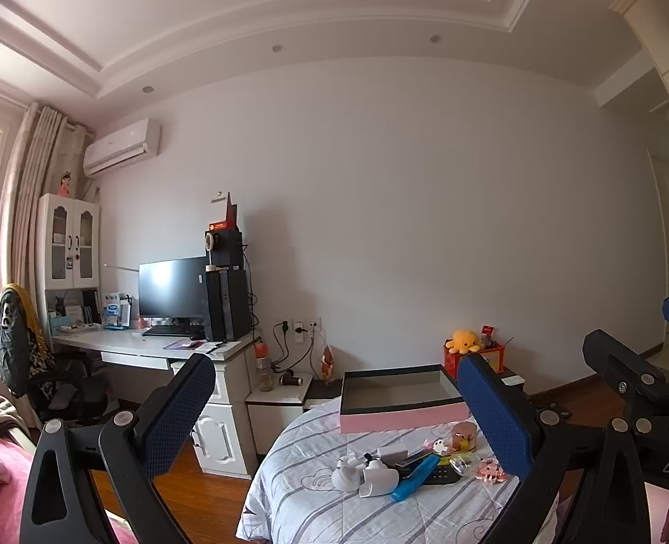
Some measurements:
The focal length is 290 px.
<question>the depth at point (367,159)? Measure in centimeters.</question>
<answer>Around 168.2 centimeters.</answer>
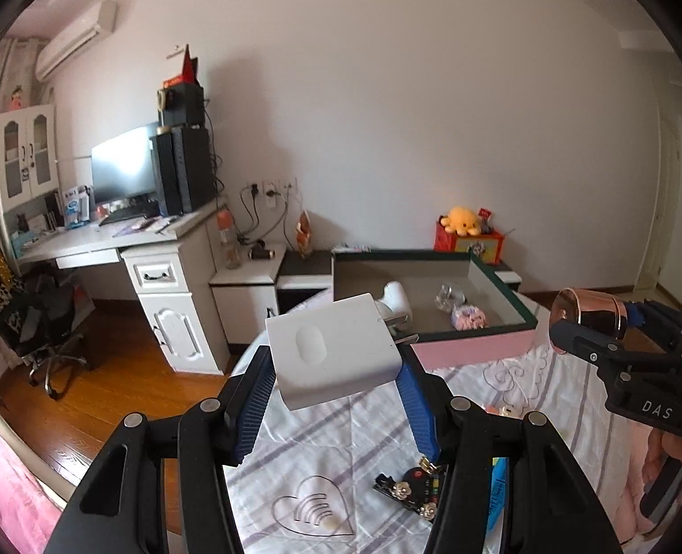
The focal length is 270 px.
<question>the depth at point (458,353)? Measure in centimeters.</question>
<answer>Around 30.6 centimeters.</answer>
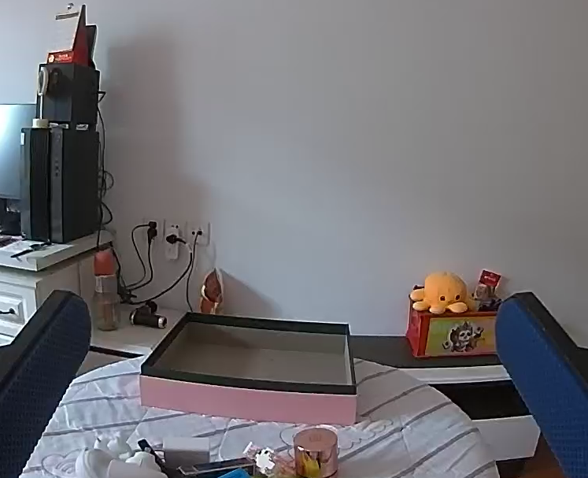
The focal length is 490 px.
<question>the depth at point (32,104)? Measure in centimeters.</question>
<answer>Around 166.6 centimeters.</answer>
